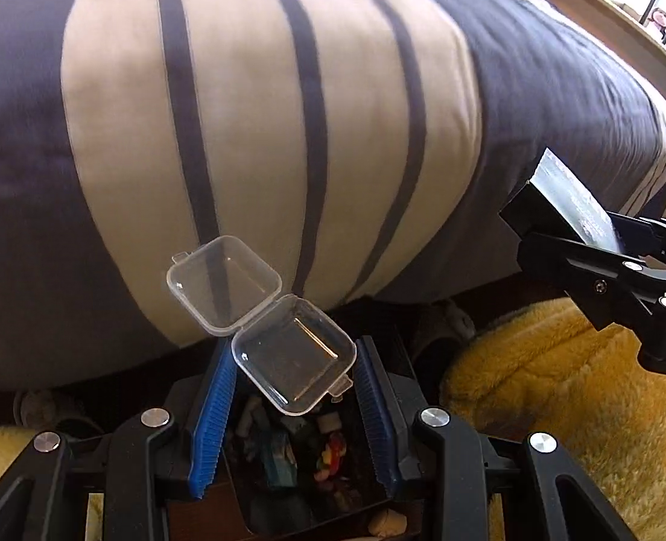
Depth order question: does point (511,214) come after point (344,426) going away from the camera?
No
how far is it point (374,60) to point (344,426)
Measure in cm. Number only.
47.1
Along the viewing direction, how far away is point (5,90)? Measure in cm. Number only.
8.8
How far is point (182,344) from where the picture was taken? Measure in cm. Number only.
27.9
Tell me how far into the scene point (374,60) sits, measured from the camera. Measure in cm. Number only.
14.7
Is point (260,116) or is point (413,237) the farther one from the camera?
point (413,237)
